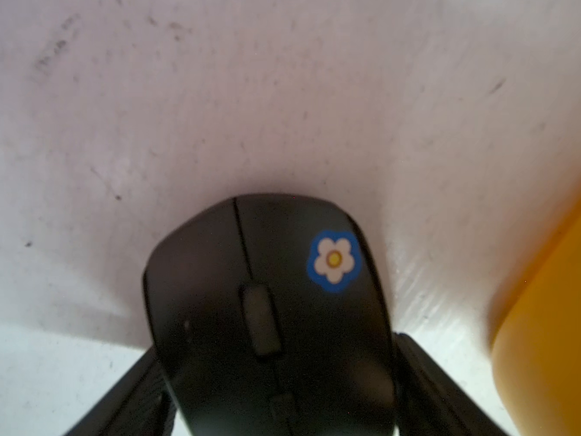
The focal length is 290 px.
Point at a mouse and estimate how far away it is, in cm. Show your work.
Position in the image: (285, 364)
Endpoints: (149, 328), (388, 318)
Size in the image = sqrt((388 - 149)^2 + (328 - 318)^2) = 239 px
Actual size: about 6.0 cm
Distance = focal length * actual size / size in the image = 290 * 6.0 / 239 = 7.3 cm
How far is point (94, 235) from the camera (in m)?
0.077
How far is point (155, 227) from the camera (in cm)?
7.7
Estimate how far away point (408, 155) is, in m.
0.074
